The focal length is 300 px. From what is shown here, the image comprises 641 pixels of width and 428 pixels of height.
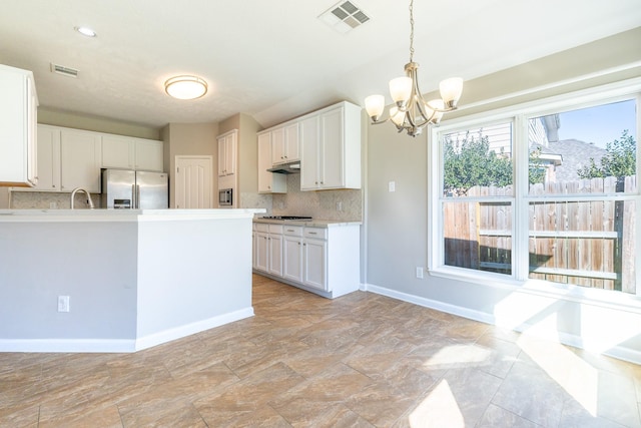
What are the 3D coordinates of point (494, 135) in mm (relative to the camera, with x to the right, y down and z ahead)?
(1744, -784, 3014)

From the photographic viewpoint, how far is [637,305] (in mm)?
2191

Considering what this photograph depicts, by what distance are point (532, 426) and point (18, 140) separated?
4332mm

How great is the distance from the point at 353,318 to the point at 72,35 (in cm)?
380

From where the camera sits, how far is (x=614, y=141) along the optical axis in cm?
238

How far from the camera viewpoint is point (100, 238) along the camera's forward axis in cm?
233

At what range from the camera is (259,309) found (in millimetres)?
3299

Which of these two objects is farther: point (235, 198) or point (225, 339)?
point (235, 198)

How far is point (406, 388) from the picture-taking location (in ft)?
6.15

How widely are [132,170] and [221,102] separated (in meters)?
2.04

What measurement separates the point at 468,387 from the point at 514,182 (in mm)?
1925

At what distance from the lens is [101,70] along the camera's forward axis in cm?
351

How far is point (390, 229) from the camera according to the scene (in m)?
3.71

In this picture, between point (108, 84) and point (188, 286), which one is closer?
point (188, 286)

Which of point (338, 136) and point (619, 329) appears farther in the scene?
point (338, 136)

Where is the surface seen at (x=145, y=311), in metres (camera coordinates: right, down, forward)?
(-1.39, 0.77, 2.39)

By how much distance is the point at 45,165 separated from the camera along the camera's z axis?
185 inches

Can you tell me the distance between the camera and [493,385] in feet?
6.21

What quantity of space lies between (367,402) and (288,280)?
102 inches

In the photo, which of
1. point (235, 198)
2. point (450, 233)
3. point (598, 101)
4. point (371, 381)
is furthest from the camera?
point (235, 198)

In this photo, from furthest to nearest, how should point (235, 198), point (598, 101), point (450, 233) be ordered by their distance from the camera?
point (235, 198) > point (450, 233) > point (598, 101)

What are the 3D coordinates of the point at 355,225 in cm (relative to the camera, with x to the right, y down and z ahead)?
(46, 15, 397)

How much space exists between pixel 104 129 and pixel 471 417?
645cm
